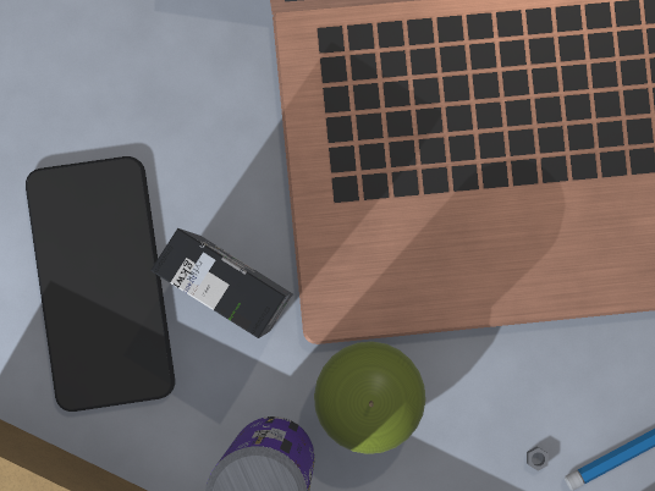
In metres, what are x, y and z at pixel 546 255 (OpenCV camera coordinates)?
(0.139, 0.007, 0.670)

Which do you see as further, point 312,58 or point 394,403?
point 312,58

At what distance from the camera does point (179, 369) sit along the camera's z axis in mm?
684

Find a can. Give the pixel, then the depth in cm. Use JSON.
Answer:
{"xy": [262, 484], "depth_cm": 54.7}

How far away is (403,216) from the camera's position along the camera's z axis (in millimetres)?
673

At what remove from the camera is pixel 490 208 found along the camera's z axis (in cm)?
67.2

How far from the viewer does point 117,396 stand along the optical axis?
2.217 ft

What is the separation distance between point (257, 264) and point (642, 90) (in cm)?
26.9

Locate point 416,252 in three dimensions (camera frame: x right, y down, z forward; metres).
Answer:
(0.056, 0.004, 0.672)

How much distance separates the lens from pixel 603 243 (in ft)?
2.198

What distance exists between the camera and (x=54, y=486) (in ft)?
1.994

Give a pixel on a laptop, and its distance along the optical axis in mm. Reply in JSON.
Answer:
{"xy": [528, 145], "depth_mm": 672}

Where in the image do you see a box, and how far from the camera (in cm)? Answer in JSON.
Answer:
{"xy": [221, 282], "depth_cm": 59.2}

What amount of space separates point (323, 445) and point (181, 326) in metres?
0.118

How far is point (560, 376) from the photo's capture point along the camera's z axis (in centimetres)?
67.9

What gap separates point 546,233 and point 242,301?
0.205m

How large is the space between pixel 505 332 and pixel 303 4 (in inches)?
9.62

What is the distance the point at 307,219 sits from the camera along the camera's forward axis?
2.211 feet

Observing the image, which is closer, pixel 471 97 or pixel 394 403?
pixel 394 403

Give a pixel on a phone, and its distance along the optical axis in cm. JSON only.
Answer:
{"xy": [99, 283], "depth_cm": 67.8}
